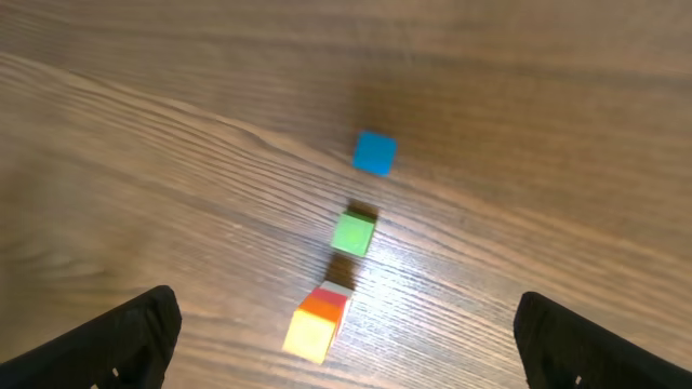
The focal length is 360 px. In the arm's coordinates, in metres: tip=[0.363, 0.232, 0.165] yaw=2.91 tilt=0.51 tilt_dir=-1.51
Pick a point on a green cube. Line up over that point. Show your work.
Green cube: at (354, 231)
Spot straight below the gripper: (383, 235)
Offset right in the image: about -0.020 m
Offset up in the image: about 0.005 m
Image right, in the arm's axes = (cos(yaw), sin(yaw)) = (cos(2.91), sin(2.91)) = (-0.973, 0.230)
Image up, in the arm's axes = (-sin(yaw), cos(yaw)) = (-0.230, -0.973)
Move = offset right * image right + offset up * image up = -0.020 * (-0.973, 0.230) + 0.005 * (-0.230, -0.973) = (0.018, -0.009) m
Target = tip + move = (0.363, 0.232) + (0.018, -0.009) = (0.381, 0.223) m
Distance to move = sqrt(0.018^2 + (-0.009)^2) = 0.02012 m
Lined up already (within 0.02 m)? 0.02012 >= 0.02, so no
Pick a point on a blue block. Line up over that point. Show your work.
Blue block: at (375, 149)
Spot straight below the gripper: (383, 235)
Offset right in the image: about -0.005 m
Offset up in the image: about 0.064 m
Image right, in the arm's axes = (cos(yaw), sin(yaw)) = (cos(2.91), sin(2.91)) = (-0.973, 0.230)
Image up, in the arm's axes = (-sin(yaw), cos(yaw)) = (-0.230, -0.973)
Move = offset right * image right + offset up * image up = -0.005 * (-0.973, 0.230) + 0.064 * (-0.230, -0.973) = (-0.010, -0.063) m
Target = tip + move = (0.363, 0.232) + (-0.010, -0.063) = (0.353, 0.169) m
Distance to move = sqrt((-0.010)^2 + (-0.063)^2) = 0.064 m
Lined up already (within 0.02 m)? 0.064 >= 0.02, so no
